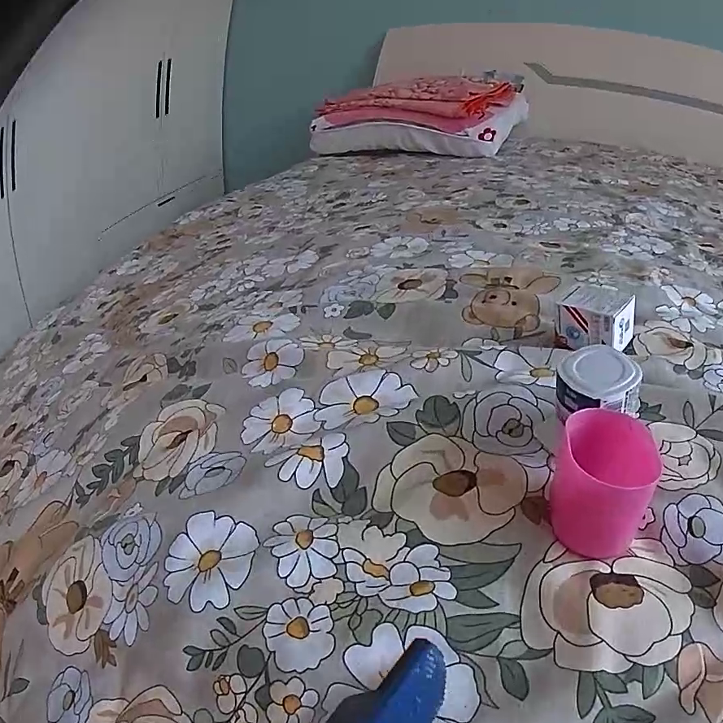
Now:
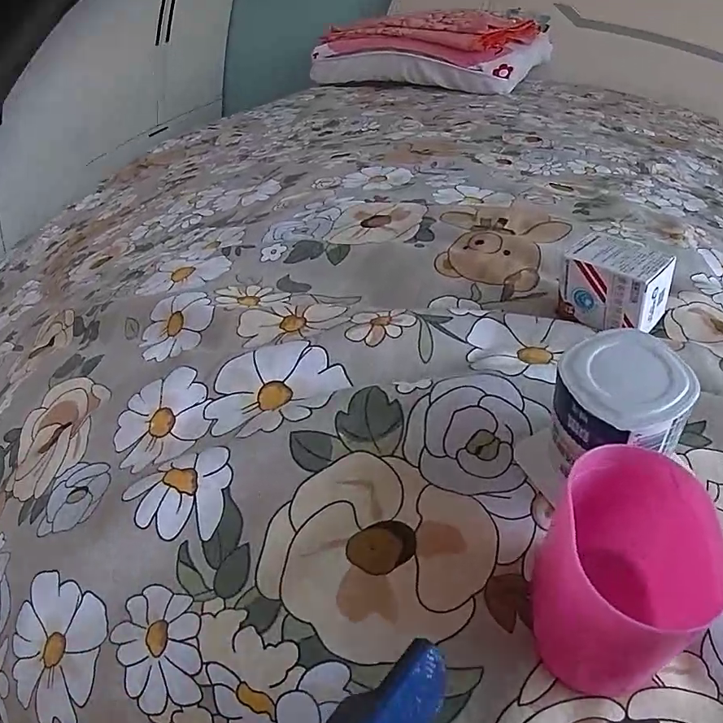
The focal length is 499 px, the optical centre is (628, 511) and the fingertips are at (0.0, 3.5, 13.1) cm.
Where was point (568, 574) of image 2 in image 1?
[568, 470]
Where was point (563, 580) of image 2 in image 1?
[566, 476]
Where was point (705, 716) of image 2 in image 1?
[665, 576]
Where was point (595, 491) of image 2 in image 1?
[581, 433]
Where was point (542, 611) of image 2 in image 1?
[557, 511]
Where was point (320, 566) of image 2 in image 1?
[416, 493]
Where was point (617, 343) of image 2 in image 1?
[592, 353]
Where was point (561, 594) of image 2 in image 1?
[566, 488]
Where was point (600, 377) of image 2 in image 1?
[581, 372]
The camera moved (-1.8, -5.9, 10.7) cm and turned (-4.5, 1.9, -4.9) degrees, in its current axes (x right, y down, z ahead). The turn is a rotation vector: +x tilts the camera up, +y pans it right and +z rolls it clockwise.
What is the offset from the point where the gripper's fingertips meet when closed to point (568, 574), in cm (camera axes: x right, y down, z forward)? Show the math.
Same point in image 1: (568, 470)
Lens distortion: small
Corrected for the turn = (568, 470) rotated by (4.5, -1.9, 4.9) degrees = (556, 424)
Parallax in y = 424 - 574 = -150 px
Pixels from centre = 424 - 511 = -87 px
Depth = (focal length · move down - pixels from centre · move ahead) / parallax = (499 · (-5.9) - (-87) · 10.7) / (-150) = (-2944.1 - (-930.9)) / (-150) = -2013.2 / (-150) = 13.4 cm
Right of the camera = (x - centre x) · depth / focal length = (568 - 628) · 13.4 / 499 = -1.6 cm
Down from the camera = (y - centre y) · depth / focal length = (574 - 511) · 13.4 / 499 = 1.7 cm
From the fingertips = (right, down, depth) - fingertips = (-1.6, 1.7, 13.4) - (0.0, 3.5, 13.1) = (-1.6, -1.8, 0.3) cm
If I closed now, would that point be between the fingertips? maybe
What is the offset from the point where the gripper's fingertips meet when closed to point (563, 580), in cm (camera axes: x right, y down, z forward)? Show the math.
Same point in image 1: (566, 476)
Lens distortion: small
Corrected for the turn = (566, 476) rotated by (4.5, -1.9, 4.9) degrees = (553, 430)
Parallax in y = 430 - 580 = -150 px
Pixels from centre = 430 - 511 = -81 px
Depth = (focal length · move down - pixels from centre · move ahead) / parallax = (499 · (-5.9) - (-81) · 10.7) / (-150) = (-2944.1 - (-866.7)) / (-150) = -2077.4 / (-150) = 13.8 cm
Right of the camera = (x - centre x) · depth / focal length = (563 - 628) · 13.8 / 499 = -1.8 cm
Down from the camera = (y - centre y) · depth / focal length = (580 - 511) · 13.8 / 499 = 1.9 cm
From the fingertips = (right, down, depth) - fingertips = (-1.8, 1.9, 13.8) - (0.0, 3.5, 13.1) = (-1.8, -1.6, 0.7) cm
If I closed now, would that point be between the fingertips? maybe
